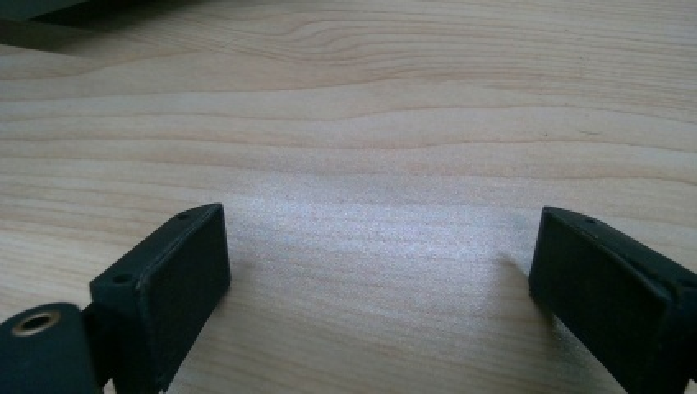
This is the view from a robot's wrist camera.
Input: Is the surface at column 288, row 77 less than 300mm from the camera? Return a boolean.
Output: True
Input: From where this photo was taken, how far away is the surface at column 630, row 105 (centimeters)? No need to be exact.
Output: 13cm.
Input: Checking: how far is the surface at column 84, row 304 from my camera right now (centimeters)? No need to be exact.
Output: 10cm.
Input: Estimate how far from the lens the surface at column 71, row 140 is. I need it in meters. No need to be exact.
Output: 0.12m.
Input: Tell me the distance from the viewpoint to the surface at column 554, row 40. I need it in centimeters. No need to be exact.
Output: 15cm.
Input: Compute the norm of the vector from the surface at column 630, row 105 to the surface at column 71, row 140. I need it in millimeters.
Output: 203mm.
